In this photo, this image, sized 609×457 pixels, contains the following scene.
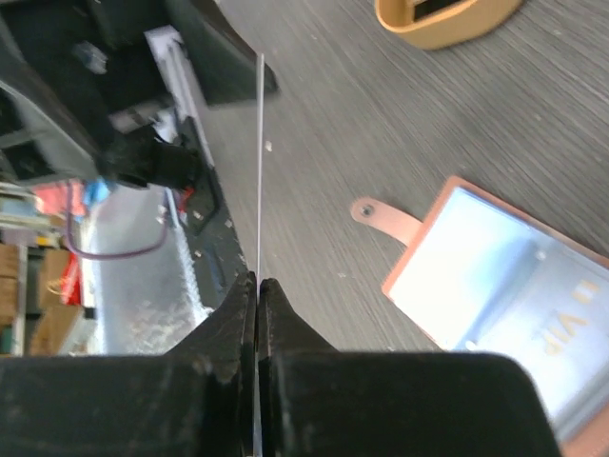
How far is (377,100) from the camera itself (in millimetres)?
373

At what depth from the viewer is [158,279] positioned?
640 millimetres

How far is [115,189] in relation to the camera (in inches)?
34.58

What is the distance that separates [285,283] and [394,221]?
0.14 meters

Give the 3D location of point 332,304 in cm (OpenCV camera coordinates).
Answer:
(2.4, 6.8, 37.4)

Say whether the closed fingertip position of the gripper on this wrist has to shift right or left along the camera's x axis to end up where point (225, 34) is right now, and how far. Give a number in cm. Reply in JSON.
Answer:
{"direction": "left", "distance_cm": 2.4}

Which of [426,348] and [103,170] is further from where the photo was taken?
[426,348]

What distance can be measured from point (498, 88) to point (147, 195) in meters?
0.61

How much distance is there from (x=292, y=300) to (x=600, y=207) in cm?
25.9

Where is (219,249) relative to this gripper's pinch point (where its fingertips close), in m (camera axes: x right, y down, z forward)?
(-0.094, 0.008, 0.378)

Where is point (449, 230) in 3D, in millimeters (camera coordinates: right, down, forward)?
(98, 2, 291)

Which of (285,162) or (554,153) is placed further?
(285,162)

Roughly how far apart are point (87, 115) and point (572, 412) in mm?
301

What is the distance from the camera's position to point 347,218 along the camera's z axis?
37.6cm

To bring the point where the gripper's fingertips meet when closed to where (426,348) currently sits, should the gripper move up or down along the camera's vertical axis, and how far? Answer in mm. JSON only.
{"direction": "down", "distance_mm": 67}

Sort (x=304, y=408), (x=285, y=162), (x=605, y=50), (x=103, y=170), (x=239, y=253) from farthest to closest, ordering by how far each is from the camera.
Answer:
1. (x=239, y=253)
2. (x=285, y=162)
3. (x=605, y=50)
4. (x=103, y=170)
5. (x=304, y=408)

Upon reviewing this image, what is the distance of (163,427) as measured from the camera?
0.097 feet

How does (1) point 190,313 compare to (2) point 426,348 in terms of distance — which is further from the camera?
(1) point 190,313

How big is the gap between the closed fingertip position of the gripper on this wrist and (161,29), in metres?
0.18

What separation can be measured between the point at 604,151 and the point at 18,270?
436.9 cm

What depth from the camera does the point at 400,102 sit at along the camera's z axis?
0.35 metres

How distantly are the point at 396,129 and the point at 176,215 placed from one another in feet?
1.28

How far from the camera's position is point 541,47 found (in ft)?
0.92

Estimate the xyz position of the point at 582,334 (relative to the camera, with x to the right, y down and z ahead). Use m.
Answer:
(0.144, 0.055, 0.226)

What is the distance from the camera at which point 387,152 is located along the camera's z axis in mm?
356

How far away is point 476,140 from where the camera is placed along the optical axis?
0.988ft

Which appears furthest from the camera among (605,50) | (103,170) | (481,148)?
(481,148)
